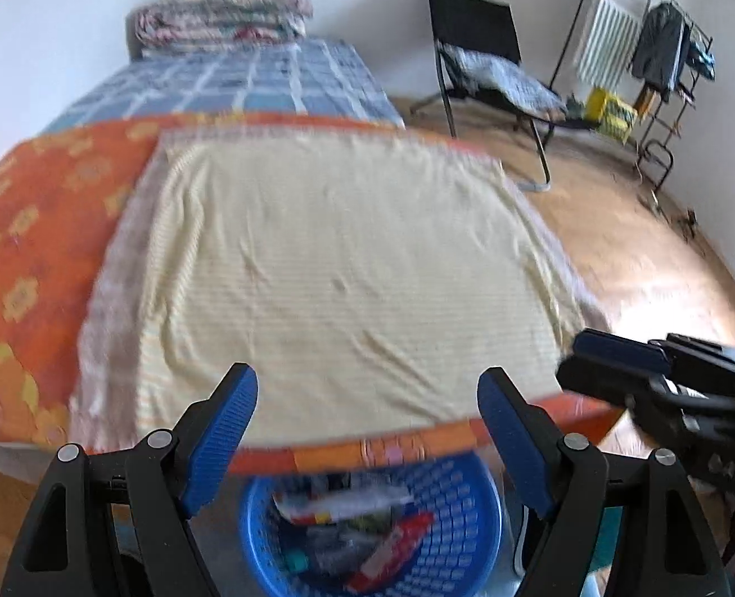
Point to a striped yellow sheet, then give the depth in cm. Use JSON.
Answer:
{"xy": [341, 284], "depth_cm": 35.2}

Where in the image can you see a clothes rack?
(661, 54)

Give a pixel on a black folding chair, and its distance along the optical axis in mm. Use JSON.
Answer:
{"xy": [475, 21], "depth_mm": 1256}

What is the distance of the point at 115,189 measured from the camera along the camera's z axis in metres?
0.390

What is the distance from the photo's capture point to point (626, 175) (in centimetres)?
197.6

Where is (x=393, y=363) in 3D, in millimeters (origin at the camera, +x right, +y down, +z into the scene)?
(23, 59, 311)

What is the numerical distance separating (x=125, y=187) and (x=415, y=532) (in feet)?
1.988

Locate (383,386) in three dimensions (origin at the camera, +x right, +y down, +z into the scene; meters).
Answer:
(0.014, 0.077, 0.297)

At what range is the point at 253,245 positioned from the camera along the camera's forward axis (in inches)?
14.17

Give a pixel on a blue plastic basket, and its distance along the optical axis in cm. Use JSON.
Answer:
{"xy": [470, 560], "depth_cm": 27.0}

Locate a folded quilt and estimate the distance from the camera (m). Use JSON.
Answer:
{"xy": [222, 14], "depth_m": 0.922}

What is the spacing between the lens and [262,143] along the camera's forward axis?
0.494 metres

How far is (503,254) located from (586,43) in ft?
5.854

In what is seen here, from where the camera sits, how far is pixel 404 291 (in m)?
0.365

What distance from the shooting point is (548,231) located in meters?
0.535

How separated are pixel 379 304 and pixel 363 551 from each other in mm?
350

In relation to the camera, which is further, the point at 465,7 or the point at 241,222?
the point at 465,7

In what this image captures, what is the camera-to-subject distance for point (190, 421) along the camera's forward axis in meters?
0.081

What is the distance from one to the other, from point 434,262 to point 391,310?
0.098 metres

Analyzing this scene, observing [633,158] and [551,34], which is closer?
[551,34]

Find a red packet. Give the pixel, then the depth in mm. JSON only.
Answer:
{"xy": [391, 546], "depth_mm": 337}

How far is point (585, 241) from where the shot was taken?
3.832ft

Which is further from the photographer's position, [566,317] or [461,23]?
[461,23]
